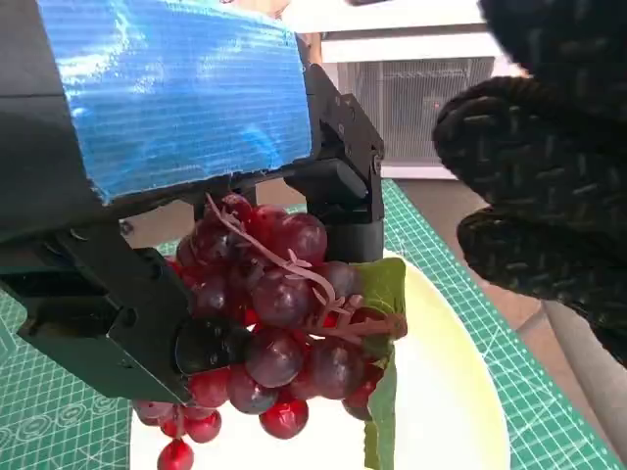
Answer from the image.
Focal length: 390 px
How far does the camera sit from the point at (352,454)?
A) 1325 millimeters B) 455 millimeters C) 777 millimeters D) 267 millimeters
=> D) 267 millimeters
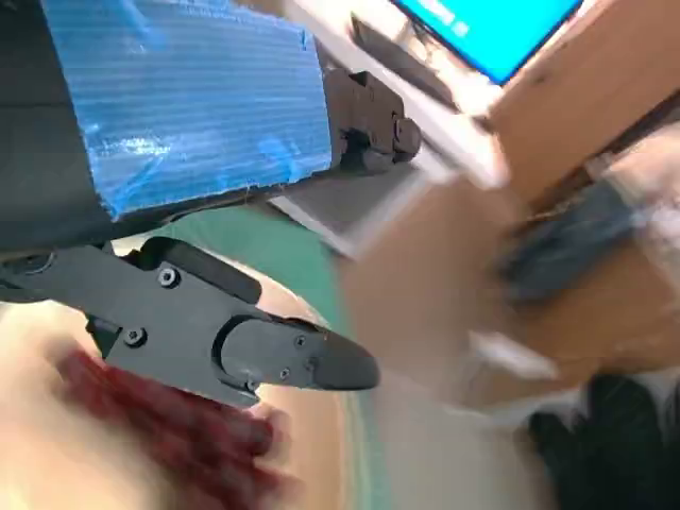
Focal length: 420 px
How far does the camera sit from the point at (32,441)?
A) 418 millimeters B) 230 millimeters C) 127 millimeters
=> B) 230 millimeters
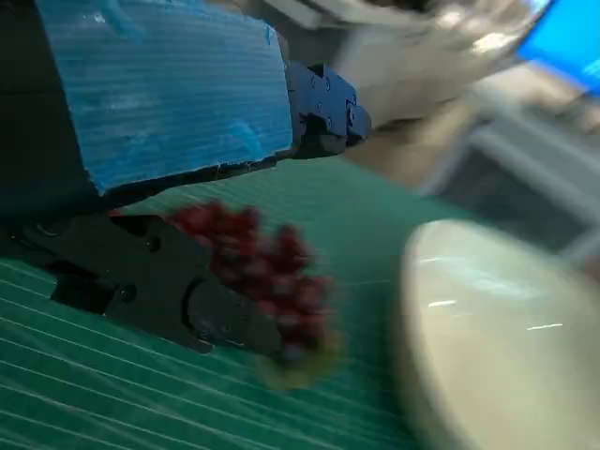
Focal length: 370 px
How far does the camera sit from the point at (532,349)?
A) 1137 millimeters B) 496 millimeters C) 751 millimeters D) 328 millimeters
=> D) 328 millimeters
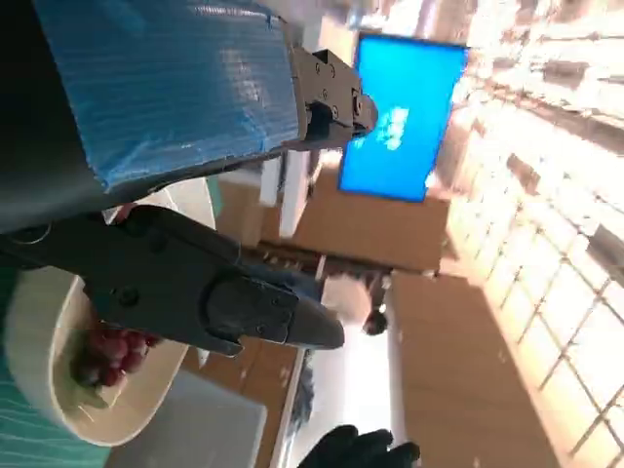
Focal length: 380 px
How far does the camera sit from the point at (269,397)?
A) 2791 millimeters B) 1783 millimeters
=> B) 1783 millimeters
